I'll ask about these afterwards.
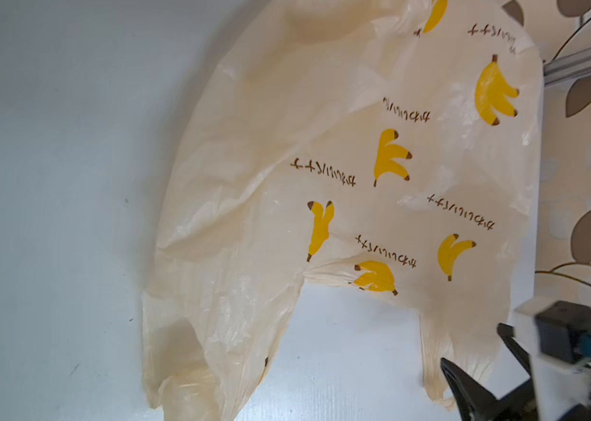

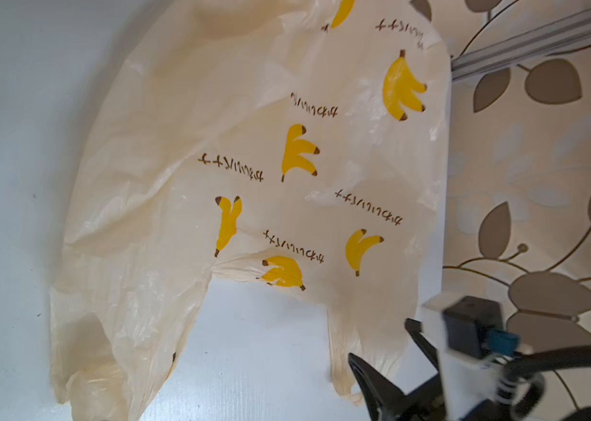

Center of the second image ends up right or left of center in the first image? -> Right
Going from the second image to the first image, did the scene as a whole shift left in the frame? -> No
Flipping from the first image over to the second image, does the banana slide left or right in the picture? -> Left
